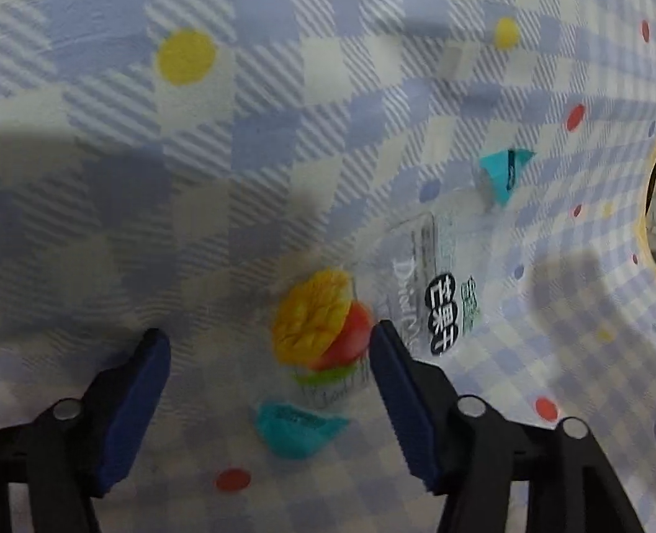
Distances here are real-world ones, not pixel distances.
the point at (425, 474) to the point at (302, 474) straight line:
8.7 cm.
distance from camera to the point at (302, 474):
14.3 cm.
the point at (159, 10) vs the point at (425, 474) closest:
The point at (159, 10).
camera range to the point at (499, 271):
20.0 cm.
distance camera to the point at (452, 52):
10.1 cm.
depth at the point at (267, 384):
13.8 cm.
